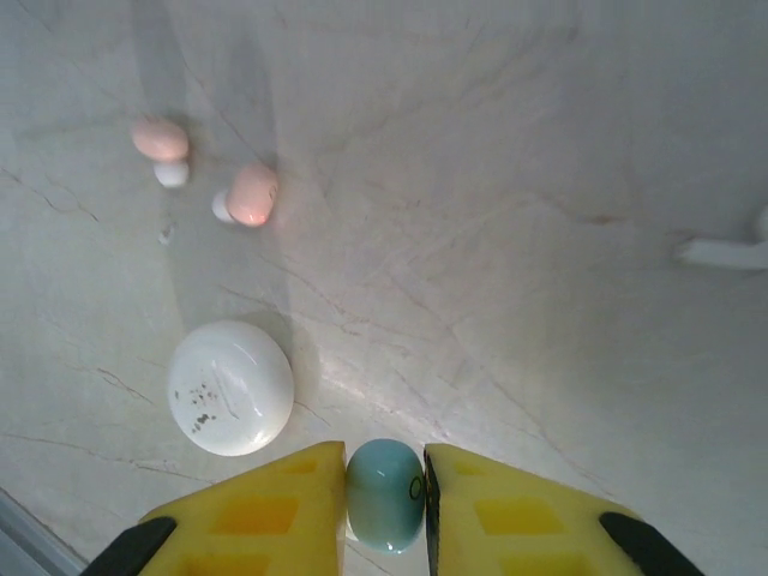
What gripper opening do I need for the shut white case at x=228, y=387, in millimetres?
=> 47mm
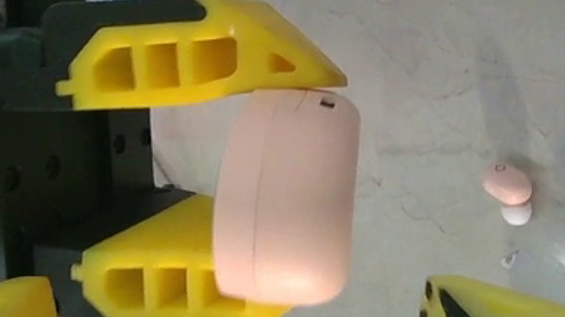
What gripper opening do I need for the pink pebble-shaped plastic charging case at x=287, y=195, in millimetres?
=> 29mm
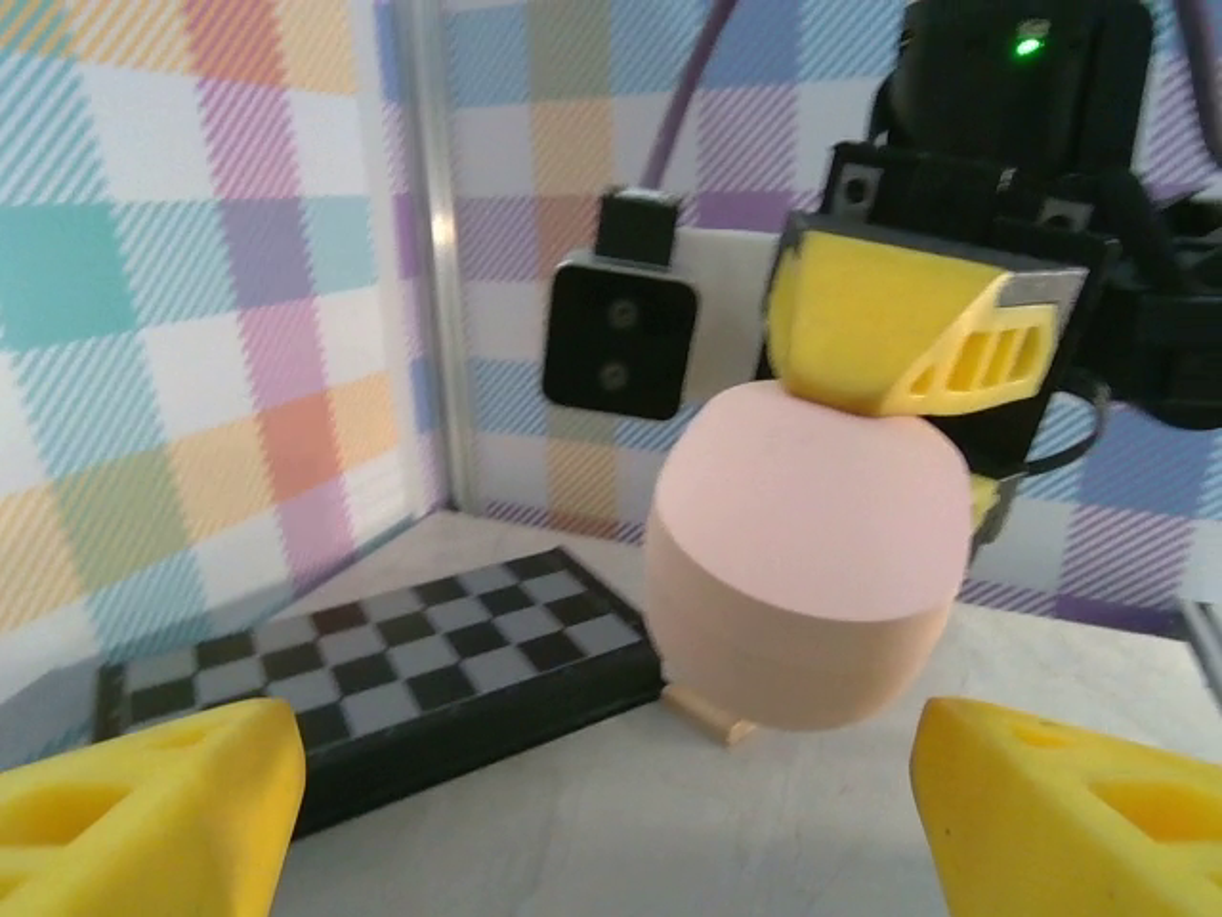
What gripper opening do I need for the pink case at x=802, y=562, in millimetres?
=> 36mm
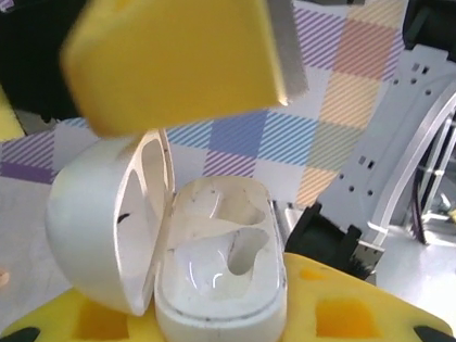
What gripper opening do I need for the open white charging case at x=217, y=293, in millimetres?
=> 40mm
